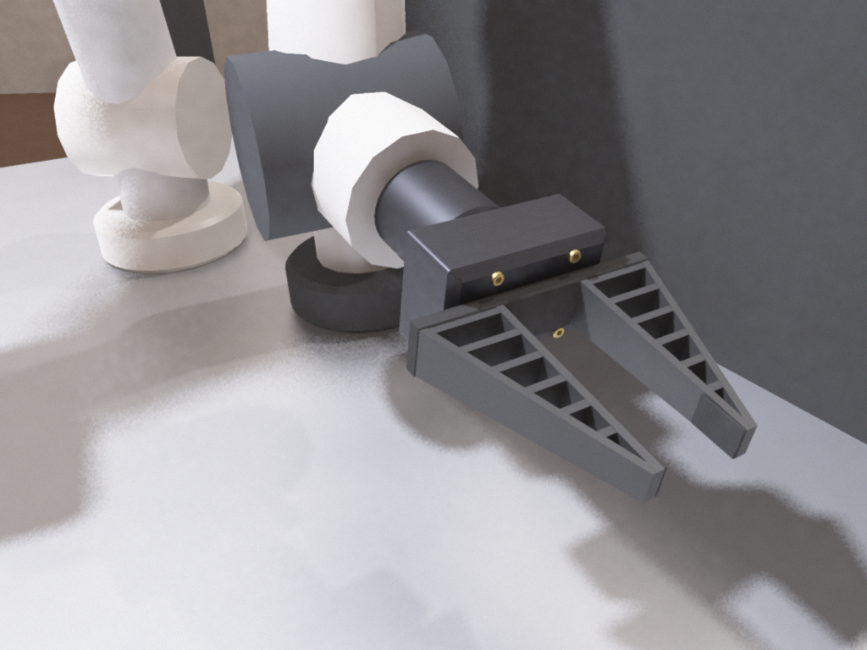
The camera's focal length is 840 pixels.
**Estimate the distance that separates the point at (702, 272) and the point at (522, 411). I need it in millimeters. A rough figure will do. Use a full sentence.**
The direct distance between the point at (702, 272) and the point at (522, 411) works out to 275 millimeters.

**Estimate the distance that separates the point at (122, 287) and the point at (173, 32). I need it in millimeters. A rough figure will do. Use a full sentence.**
The direct distance between the point at (122, 287) and the point at (173, 32) works out to 1796 millimeters.

**Estimate the distance that separates the point at (400, 269) and the point at (361, 270). I need it in millimeters. A rough figure will do. Use a full sentence.**
The direct distance between the point at (400, 269) and the point at (361, 270) works out to 25 millimeters.

**Find the depth of the point at (570, 455). I need it in millimeters. A rough figure will do. Use a full sentence.**
Relative to the camera, the point at (570, 455) sits at a depth of 251 millimeters.

